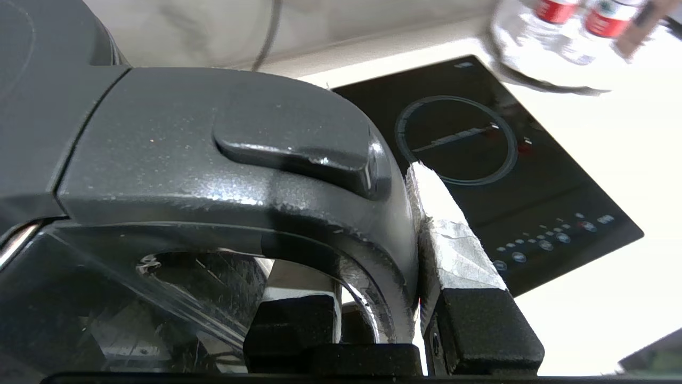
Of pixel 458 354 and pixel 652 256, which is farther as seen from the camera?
pixel 652 256

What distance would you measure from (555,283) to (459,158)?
0.722ft

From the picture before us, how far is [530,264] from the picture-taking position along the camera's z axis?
450mm

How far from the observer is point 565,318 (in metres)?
0.415

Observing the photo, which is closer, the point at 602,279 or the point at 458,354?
the point at 458,354

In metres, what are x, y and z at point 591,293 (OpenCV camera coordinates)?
(0.315, 0.123, 0.434)

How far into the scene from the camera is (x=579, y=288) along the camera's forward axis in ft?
1.429

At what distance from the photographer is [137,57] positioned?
500 millimetres

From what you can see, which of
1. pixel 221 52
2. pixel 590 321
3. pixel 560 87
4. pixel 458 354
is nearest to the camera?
pixel 458 354

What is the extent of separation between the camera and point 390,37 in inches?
25.53

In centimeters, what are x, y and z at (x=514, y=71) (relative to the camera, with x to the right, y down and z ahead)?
(33.6, -24.3, 67.2)

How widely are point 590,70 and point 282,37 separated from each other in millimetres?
564

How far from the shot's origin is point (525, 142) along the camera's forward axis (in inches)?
22.43

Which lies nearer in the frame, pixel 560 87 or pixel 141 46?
pixel 141 46

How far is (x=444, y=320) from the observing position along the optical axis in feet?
0.243

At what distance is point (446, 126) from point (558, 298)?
1.007ft

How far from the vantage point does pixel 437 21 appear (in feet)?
2.171

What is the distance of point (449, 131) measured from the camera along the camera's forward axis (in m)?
0.581

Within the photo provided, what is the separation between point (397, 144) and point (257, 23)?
0.287 meters

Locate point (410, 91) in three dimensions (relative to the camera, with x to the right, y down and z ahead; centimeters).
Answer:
(12.6, -19.1, 63.4)

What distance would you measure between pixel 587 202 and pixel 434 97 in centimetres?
29.6

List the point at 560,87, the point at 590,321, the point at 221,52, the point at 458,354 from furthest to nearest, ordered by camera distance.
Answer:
the point at 560,87
the point at 221,52
the point at 590,321
the point at 458,354

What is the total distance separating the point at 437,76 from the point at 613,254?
409 mm
